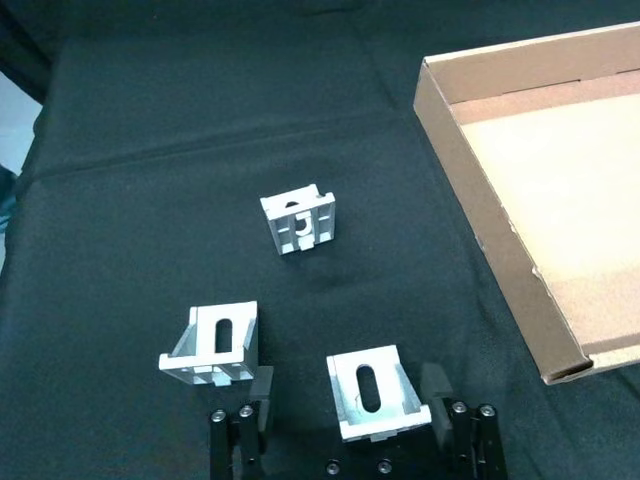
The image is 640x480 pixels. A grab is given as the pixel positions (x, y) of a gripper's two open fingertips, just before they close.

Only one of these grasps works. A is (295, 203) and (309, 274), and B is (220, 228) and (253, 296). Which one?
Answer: A

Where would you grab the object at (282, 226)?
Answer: [[247, 223], [330, 270]]

